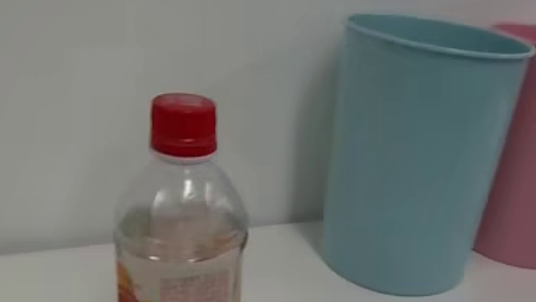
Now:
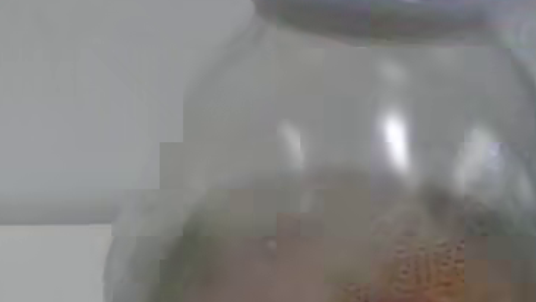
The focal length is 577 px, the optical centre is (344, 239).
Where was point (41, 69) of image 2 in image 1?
out of view
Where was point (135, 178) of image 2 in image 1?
[42, 218]
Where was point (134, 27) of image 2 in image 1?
[40, 125]
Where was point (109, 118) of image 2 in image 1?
[24, 181]
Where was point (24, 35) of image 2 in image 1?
out of view
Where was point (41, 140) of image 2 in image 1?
out of view
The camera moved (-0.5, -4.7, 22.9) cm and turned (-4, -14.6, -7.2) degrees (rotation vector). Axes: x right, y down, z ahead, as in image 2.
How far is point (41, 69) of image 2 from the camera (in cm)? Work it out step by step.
Same point in image 1: out of view, so can't triangulate
Estimated depth ~ 29.4 cm
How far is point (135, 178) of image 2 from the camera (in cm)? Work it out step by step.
Same point in image 1: (42, 218)
Lens distortion: small
With the camera's turn undone = (42, 218) rotated by (4, 14.6, 7.2) degrees = (216, 155)
Parallax in x = 216 - 135 = 81 px
Pixels from centre = 216 - 344 = -128 px
Depth = (focal length * move right - pixels from centre * move ahead) / parallax = (577 * (-0.5) - (-128) * 22.9) / 81 = (-288.5 - (-2931.2)) / 81 = 2642.7 / 81 = 32.6 cm
